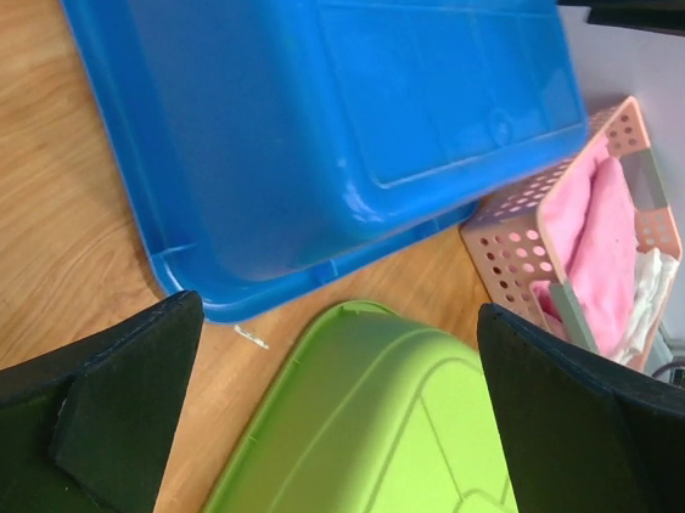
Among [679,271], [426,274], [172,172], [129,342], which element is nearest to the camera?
[129,342]

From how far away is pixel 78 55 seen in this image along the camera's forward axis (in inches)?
9.32

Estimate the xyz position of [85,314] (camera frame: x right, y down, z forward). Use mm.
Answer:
(-124, 28, 227)

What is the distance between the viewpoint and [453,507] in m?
0.261

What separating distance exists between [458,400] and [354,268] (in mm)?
111

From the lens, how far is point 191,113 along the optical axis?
19.9cm

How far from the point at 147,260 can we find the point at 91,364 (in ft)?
0.564

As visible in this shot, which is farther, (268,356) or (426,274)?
(426,274)

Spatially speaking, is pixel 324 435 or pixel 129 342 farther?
pixel 324 435

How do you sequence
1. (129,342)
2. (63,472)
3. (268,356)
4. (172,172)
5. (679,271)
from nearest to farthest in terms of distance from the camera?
(63,472), (129,342), (172,172), (268,356), (679,271)

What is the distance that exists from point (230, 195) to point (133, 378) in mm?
112

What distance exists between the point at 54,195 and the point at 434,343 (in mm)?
211

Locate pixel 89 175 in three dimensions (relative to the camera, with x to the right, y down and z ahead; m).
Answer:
(-0.127, -0.040, 0.235)

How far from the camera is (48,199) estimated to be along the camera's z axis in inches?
8.72

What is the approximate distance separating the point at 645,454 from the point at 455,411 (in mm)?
215

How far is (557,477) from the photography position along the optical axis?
9.4cm

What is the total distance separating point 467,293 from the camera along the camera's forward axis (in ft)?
1.395

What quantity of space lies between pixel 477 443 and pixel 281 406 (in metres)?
0.118

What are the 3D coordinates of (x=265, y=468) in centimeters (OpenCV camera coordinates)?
(-4.1, 11.3, 25.3)

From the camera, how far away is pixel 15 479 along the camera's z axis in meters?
0.066

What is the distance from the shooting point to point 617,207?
496 millimetres

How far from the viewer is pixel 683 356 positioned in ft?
2.415
